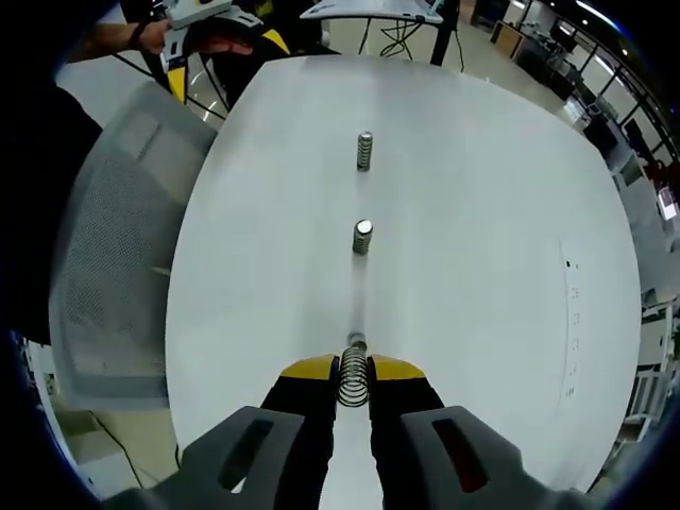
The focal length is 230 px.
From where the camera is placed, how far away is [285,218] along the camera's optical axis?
242 millimetres

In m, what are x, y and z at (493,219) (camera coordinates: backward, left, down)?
(-0.247, -0.188, -0.053)

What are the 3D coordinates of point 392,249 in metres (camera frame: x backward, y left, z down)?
(-0.234, -0.046, -0.012)

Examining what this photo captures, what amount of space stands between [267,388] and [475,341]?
0.746 feet

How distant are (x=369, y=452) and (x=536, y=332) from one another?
25.2 centimetres

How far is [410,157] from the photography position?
0.27m

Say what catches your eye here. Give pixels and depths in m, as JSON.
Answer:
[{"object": "spring", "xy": [351, 380], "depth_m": 0.110}]

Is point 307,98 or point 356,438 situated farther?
point 307,98

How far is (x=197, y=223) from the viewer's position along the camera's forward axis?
241 millimetres

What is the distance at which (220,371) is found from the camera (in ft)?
0.64

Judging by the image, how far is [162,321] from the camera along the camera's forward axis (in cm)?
23.3

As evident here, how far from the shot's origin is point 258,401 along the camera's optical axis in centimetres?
18.9

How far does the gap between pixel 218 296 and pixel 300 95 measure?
1.132 ft

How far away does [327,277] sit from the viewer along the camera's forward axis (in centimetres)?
22.5

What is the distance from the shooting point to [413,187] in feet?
0.84

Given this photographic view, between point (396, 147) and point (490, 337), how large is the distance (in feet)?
0.88

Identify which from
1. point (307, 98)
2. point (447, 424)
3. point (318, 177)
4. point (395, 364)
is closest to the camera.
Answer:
point (447, 424)

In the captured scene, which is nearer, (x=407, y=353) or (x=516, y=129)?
(x=407, y=353)
